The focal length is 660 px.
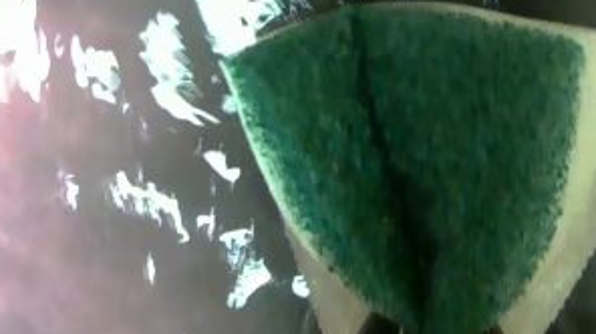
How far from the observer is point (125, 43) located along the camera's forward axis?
11.6cm

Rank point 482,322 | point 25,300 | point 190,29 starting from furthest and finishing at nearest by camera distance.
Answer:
point 25,300
point 190,29
point 482,322

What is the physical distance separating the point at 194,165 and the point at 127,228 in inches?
0.68

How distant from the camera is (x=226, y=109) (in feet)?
0.381

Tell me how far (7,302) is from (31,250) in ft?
0.039

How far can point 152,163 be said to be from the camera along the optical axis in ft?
0.400

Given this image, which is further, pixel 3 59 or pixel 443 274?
pixel 3 59

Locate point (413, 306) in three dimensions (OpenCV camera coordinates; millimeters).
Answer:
(15, 18, 85)

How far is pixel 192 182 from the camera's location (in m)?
0.121

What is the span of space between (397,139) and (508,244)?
20 millimetres

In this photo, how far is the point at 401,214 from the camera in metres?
0.087

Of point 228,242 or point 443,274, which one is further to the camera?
point 228,242

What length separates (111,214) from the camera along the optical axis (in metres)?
0.126

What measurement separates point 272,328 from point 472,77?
65 millimetres

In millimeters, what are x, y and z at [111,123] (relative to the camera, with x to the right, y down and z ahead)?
(-31, -8, 121)

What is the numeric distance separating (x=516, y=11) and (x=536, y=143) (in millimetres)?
29

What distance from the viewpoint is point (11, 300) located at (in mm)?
135

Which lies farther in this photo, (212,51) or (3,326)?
(3,326)

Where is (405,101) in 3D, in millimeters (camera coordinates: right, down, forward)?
(15, -9, 87)

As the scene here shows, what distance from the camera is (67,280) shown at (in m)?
0.132

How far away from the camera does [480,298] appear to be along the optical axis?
0.273ft

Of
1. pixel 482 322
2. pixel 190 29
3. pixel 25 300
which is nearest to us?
pixel 482 322

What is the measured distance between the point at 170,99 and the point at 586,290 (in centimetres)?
8.1
